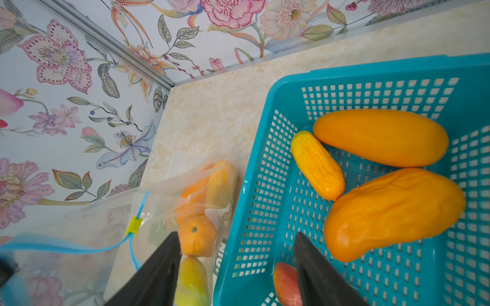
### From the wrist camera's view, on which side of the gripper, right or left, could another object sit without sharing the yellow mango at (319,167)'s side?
Left.

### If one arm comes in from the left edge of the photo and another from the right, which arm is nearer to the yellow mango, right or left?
Right.

